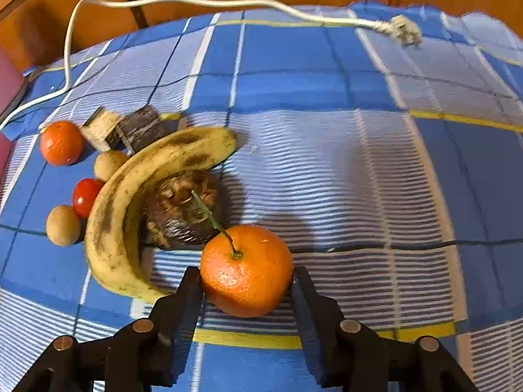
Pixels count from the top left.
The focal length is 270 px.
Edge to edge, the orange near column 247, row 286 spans 0.039 metres.
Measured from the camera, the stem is 0.130 metres away.
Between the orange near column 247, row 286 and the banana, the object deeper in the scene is the banana.
